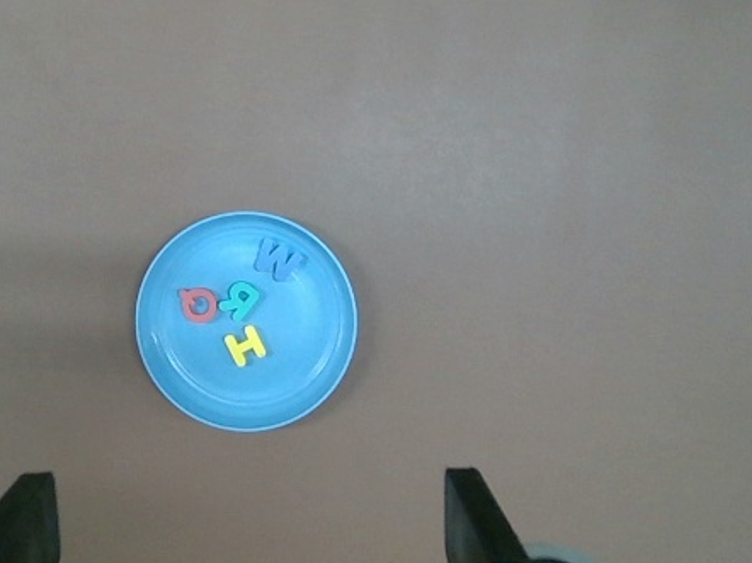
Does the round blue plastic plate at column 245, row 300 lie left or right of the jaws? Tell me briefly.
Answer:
From what I can see, left.
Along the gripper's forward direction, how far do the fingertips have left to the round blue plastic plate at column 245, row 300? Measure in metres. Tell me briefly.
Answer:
0.436 m more.
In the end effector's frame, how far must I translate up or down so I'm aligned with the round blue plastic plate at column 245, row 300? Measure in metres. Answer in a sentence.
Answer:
Move the gripper 0.047 m down.
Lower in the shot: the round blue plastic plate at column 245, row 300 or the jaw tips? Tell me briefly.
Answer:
The jaw tips are lower in the shot.
